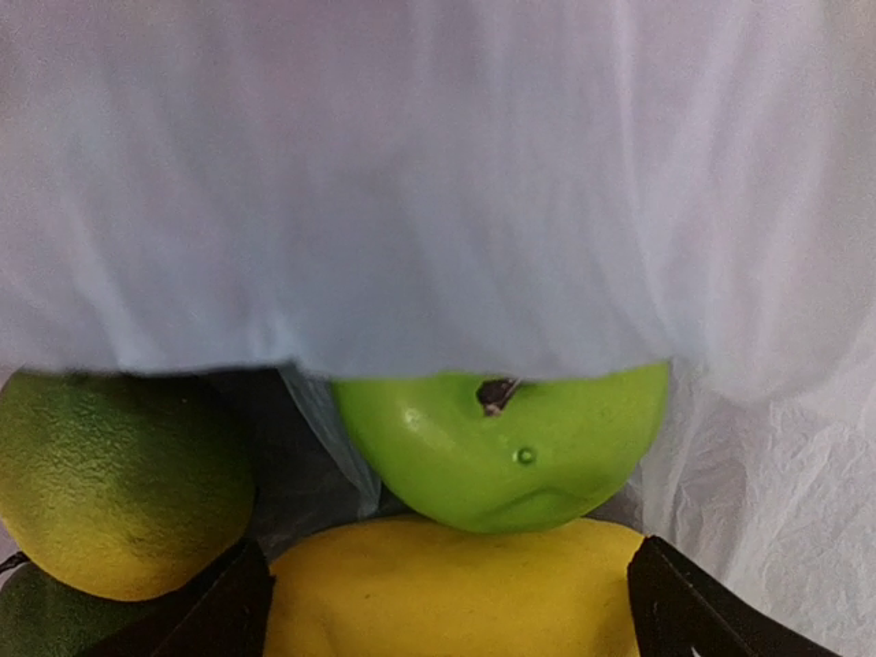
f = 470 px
- Is the yellow-green fruit at (126, 478) neither right of the centre nor in the exact middle of the photo?
- Yes
- Seen from behind a backlit sign showing this photo, does the green apple appear to the right or left of the yellow-green fruit at (126, 478)?
- Left
- Cropping in from just one edge, from which edge, top or bottom, would the yellow fruit at (405, 585) survive longer than the yellow-green fruit at (126, 478)?
- Top
